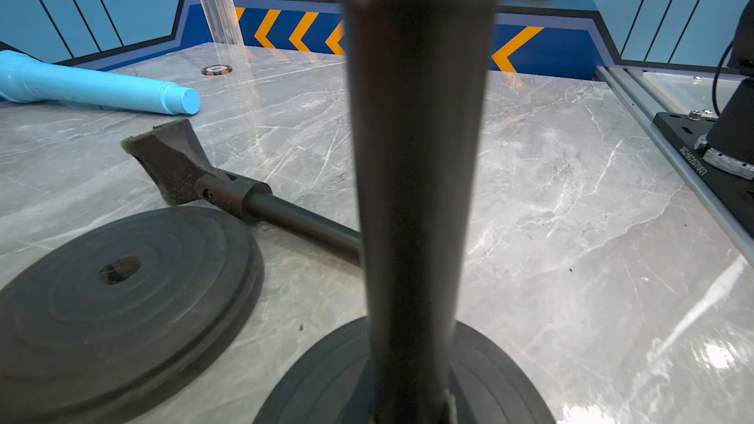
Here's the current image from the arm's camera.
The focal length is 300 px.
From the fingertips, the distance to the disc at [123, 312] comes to 12.4 centimetres.
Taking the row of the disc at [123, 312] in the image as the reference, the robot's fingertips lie below it.
